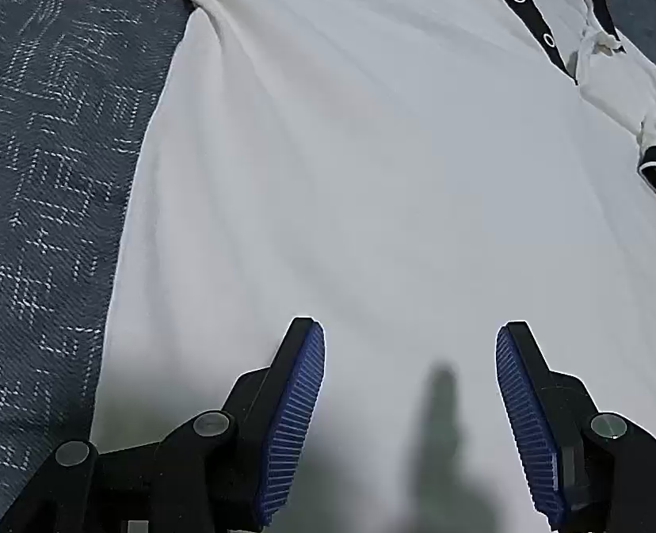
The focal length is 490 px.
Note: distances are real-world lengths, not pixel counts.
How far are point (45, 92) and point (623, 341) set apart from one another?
0.824ft

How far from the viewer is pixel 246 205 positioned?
143 mm

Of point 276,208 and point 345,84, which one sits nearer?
point 276,208

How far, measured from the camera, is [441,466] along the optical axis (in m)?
0.138

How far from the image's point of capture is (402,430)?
0.138m

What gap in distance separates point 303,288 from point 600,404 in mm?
133

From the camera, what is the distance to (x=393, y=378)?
14.3 centimetres

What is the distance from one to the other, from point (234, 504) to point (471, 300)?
12.0 centimetres

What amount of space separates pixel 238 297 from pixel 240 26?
10.0 cm

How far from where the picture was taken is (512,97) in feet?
0.760

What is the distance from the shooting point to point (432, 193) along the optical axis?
178mm

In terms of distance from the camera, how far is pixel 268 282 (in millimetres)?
138

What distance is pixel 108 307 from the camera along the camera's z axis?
0.399 ft

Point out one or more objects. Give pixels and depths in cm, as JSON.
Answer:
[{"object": "white polo shirt", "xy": [375, 150], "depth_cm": 17.3}]

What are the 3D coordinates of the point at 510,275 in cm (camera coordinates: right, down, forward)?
(7.0, 0.4, 18.1)

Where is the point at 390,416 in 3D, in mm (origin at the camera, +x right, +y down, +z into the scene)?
(17, 44, 138)

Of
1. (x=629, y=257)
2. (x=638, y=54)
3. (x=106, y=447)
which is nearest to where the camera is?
(x=106, y=447)
